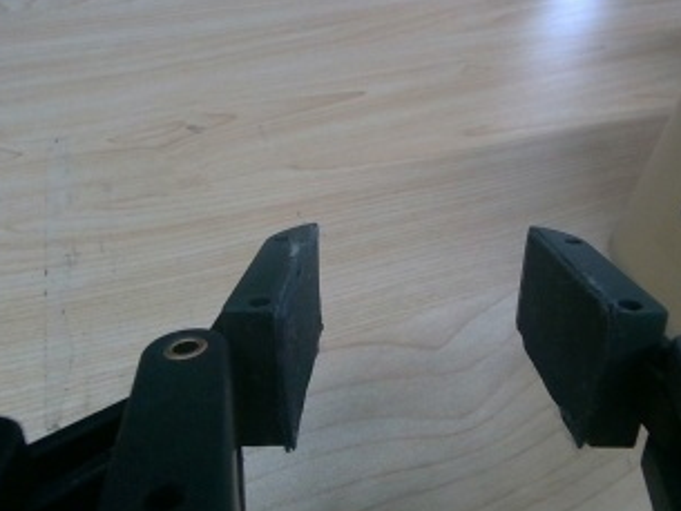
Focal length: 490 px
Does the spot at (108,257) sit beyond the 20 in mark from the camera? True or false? false
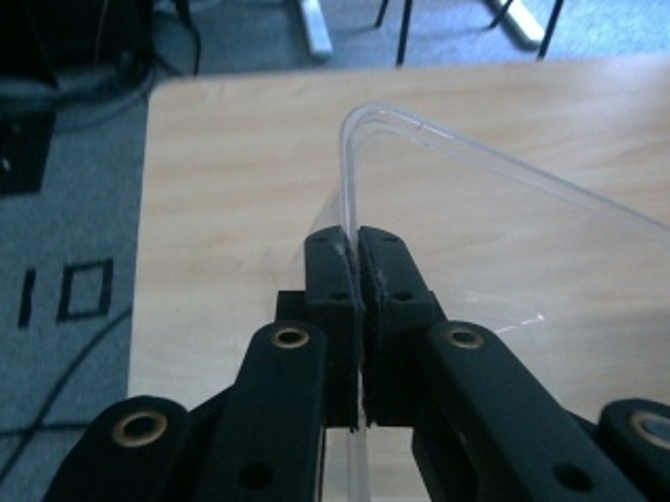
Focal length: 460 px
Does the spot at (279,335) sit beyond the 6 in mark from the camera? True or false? false
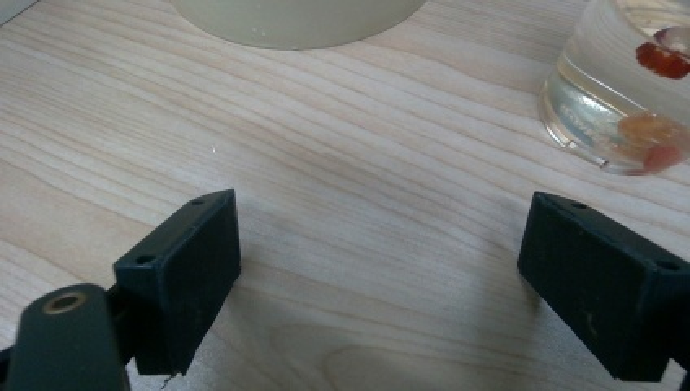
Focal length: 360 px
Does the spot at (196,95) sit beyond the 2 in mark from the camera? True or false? true
